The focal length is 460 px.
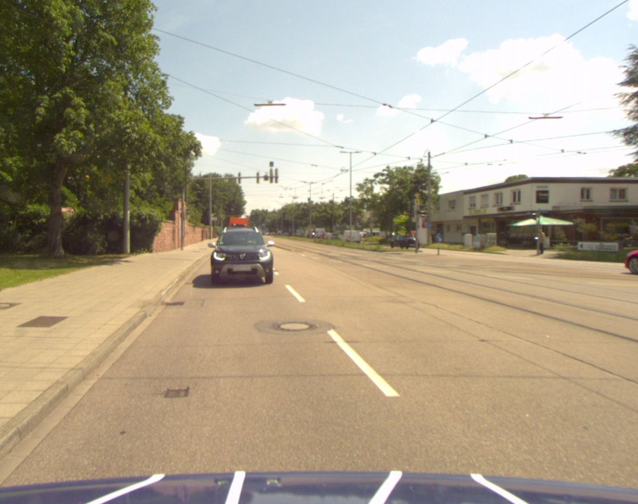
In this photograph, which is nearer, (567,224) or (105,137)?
(105,137)

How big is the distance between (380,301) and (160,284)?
20.7 feet

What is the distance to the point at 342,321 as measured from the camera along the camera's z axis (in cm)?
889

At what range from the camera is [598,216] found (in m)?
46.8

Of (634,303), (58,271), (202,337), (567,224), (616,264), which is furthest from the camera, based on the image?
(567,224)

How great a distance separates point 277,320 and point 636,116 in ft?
152

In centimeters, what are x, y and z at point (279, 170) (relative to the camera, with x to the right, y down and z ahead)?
(-339, -613, 3469)

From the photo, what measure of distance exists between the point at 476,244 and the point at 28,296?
43.0 m

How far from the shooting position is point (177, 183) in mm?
75655

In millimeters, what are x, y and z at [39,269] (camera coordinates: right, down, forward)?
(-10297, 646, 15325)

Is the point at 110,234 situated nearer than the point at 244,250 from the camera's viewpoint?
No

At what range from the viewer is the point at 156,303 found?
32.0 feet

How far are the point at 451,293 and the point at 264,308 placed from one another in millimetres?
5848

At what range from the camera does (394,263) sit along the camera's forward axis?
24.9m

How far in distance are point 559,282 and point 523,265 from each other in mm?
8468

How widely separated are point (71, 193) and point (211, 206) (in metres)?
48.9

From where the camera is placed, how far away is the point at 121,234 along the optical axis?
24214 millimetres

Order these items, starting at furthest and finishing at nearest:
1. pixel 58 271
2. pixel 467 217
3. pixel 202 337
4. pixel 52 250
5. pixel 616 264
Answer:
1. pixel 467 217
2. pixel 616 264
3. pixel 52 250
4. pixel 58 271
5. pixel 202 337

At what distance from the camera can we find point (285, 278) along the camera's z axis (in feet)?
52.8

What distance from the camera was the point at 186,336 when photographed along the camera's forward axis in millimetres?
7235

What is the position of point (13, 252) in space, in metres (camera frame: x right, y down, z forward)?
(-16.20, 0.05, 21.89)

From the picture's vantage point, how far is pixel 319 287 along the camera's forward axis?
14.0 meters

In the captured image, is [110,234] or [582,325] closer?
[582,325]
